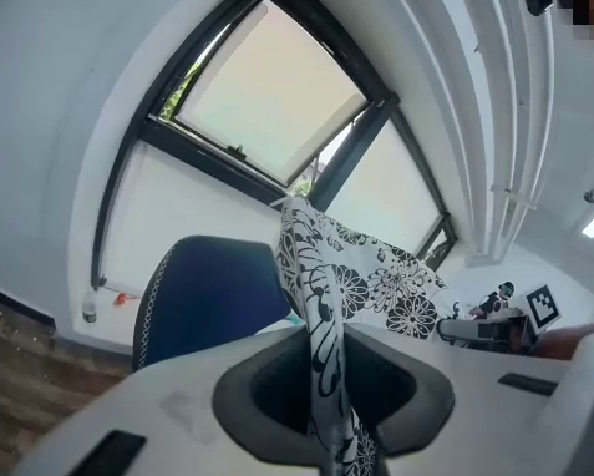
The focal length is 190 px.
Prompt: What is the depth value of the point at (358, 379)? Answer in mm. Just the number.
Response: 79

Prompt: What's the length of the vector from the point at (450, 107) to the point at (311, 380)? Answer in mm. Just the number.
Response: 1338

Prompt: Find the depth of the point at (303, 261). Answer in mm. Just the number.
Response: 106

Prompt: i need the depth for the point at (356, 340)
Answer in mm. Just the number.
Response: 83

Prompt: the depth at the point at (354, 334)? Answer in mm. Just the number.
Response: 88

Prompt: Camera-to-point at (450, 107) range? Answer in mm. Just the number.
Response: 720

Prompt: Distance of the point at (311, 380) from the lens? Answer in mm. Just the number.
Response: 86

